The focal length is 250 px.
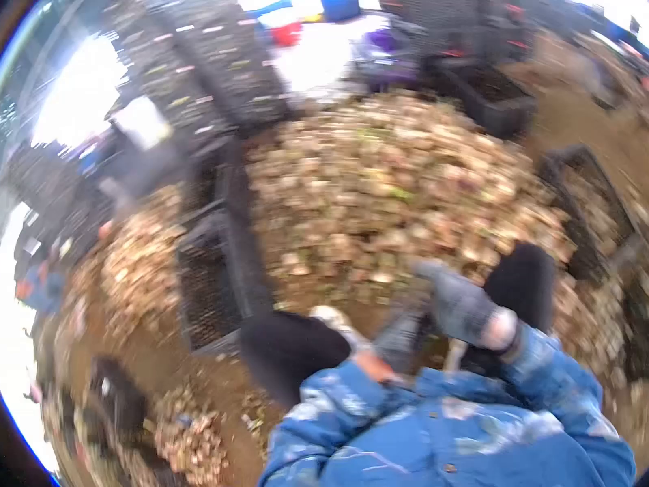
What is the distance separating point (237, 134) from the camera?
1.101 m

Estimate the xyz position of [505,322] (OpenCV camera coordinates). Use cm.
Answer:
(21.7, 10.0, 23.1)

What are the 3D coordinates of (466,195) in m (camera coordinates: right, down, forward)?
(0.408, -0.138, 0.625)

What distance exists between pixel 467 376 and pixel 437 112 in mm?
874

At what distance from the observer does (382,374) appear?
277mm

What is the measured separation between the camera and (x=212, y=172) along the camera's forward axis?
1125 mm

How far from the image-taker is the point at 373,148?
2.293 ft

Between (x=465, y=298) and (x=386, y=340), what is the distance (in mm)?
110

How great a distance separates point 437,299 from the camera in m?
0.283

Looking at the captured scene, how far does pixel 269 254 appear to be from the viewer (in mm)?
959

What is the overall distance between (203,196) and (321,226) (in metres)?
0.659

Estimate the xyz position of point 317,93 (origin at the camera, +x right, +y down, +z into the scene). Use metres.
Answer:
(-0.057, -0.826, 1.198)

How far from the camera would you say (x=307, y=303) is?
887 millimetres

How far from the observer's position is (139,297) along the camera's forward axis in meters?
1.110

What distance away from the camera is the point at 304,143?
38.19 inches

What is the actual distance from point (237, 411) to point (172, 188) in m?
1.122

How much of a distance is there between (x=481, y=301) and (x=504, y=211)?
19.76 inches
